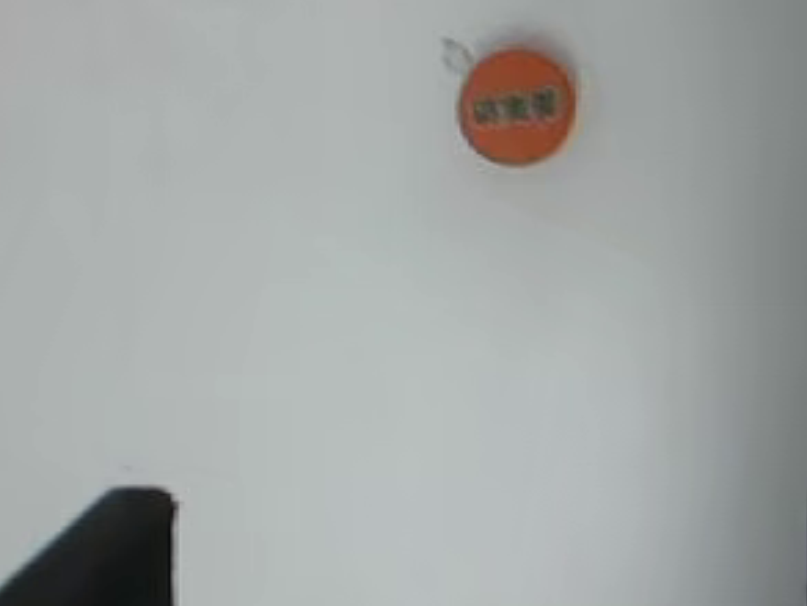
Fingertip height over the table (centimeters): 22.9
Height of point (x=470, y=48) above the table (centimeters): 0.0
